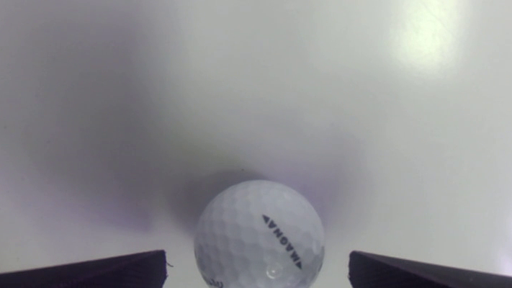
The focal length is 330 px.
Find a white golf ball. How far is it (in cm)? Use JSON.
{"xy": [258, 245], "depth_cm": 9.2}
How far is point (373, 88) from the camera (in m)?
0.102
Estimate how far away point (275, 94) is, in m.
0.105
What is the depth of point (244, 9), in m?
0.093
